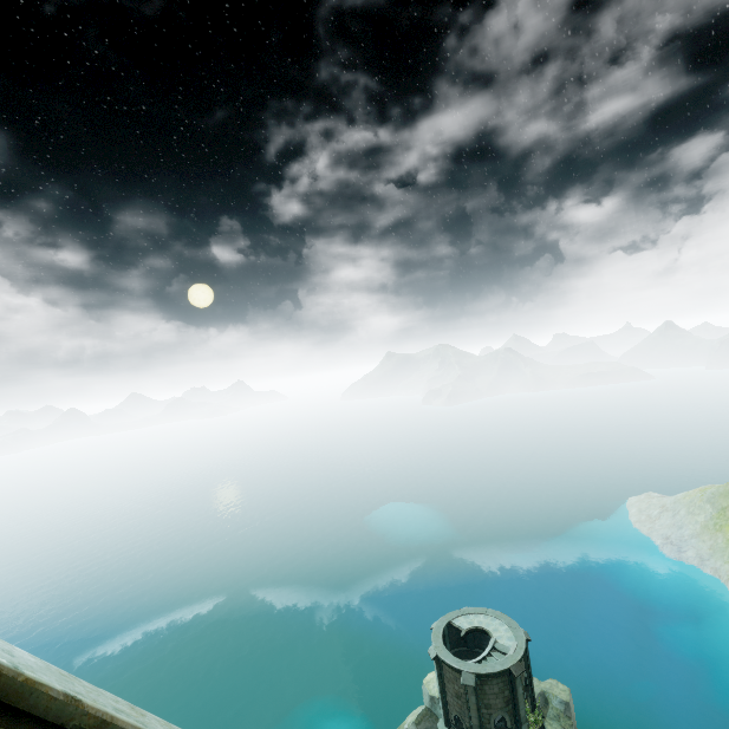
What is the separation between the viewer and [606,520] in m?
76.3

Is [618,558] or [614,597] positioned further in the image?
[618,558]

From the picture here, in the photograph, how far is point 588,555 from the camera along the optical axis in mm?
68825

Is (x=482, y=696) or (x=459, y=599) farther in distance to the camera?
(x=459, y=599)

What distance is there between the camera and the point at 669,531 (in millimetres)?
64423

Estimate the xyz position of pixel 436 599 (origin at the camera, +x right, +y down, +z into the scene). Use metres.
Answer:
(13.81, 45.11, 72.33)

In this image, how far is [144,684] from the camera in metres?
61.7

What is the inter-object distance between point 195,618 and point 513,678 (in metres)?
71.2

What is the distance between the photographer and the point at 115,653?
224ft

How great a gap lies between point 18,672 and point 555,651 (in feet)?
235

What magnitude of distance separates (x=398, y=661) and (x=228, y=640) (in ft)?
104

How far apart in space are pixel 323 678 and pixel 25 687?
73.3 m

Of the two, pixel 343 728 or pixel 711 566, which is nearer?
pixel 343 728

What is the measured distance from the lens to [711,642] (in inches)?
1822

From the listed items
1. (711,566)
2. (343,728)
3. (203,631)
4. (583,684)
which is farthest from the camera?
(203,631)

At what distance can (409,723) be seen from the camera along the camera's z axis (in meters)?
32.1

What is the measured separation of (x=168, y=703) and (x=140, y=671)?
812 centimetres

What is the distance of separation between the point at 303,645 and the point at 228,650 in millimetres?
13595

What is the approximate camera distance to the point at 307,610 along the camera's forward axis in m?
75.2

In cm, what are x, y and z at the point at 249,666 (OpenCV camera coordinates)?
(-1877, 4984, 6240)

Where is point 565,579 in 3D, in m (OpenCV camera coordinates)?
(35.30, 37.96, 66.37)

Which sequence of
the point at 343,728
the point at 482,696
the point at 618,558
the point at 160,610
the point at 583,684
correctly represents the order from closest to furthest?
the point at 482,696 < the point at 343,728 < the point at 583,684 < the point at 618,558 < the point at 160,610

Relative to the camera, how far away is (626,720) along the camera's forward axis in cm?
4066
